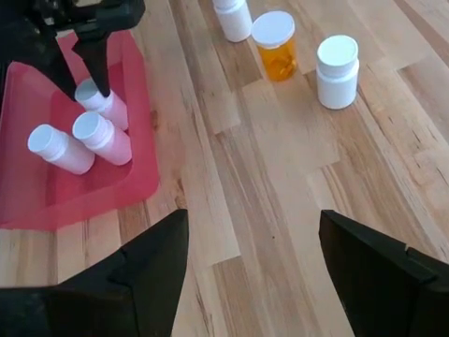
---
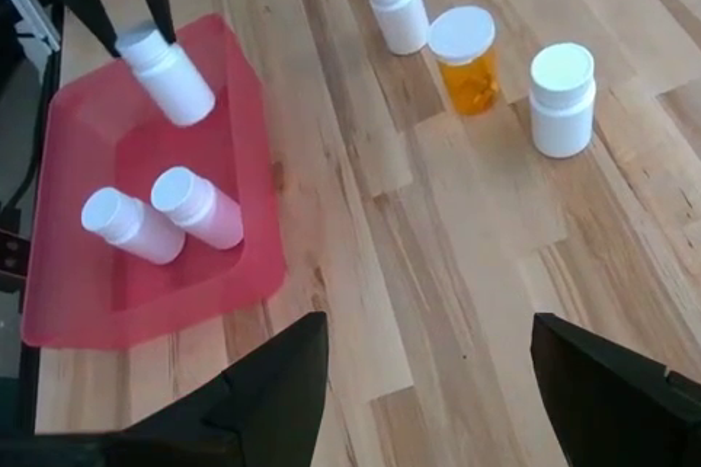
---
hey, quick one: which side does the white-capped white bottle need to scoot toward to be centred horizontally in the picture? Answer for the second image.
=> right
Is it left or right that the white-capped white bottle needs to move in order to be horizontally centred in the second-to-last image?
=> left
